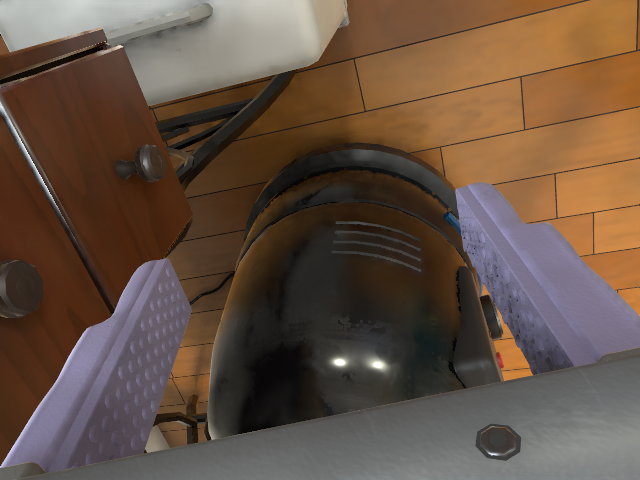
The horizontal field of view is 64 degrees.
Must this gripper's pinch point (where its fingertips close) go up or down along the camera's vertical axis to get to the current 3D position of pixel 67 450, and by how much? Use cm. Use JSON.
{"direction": "down", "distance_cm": 3.4}

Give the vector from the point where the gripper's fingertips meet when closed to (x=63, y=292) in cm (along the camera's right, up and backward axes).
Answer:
(-11.8, -2.1, -8.6)

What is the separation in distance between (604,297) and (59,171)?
24.2 cm

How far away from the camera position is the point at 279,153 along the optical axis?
86.4 centimetres

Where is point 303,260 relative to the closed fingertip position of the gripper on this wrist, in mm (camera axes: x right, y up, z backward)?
(-17, -19, -411)

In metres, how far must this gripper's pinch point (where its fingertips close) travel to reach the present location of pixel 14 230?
0.143

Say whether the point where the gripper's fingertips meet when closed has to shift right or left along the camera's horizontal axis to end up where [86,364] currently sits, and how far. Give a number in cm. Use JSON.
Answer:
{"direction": "left", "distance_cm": 5.0}

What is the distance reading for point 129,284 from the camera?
14.2 cm

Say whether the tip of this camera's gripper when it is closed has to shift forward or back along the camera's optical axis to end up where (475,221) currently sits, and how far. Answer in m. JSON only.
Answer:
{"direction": "back", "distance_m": 0.026}

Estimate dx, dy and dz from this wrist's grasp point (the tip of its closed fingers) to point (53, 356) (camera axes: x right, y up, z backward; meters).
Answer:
(-0.116, -0.048, -0.073)

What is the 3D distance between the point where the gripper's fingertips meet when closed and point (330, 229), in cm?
45.1

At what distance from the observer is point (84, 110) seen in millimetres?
276

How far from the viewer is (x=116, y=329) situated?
12.2cm

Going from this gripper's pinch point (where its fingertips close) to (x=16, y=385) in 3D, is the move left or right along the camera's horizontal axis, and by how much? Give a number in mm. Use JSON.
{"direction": "left", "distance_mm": 120}

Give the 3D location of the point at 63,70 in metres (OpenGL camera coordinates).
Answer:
(-0.132, 0.087, -0.264)

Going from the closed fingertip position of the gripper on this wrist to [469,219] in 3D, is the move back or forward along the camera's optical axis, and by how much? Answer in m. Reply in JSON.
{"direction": "back", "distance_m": 0.023}

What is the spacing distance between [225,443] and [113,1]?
0.475 meters

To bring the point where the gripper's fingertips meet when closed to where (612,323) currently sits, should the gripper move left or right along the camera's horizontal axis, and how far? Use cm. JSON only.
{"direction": "right", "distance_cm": 4.9}

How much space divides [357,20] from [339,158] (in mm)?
201

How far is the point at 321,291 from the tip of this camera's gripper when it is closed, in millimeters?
369
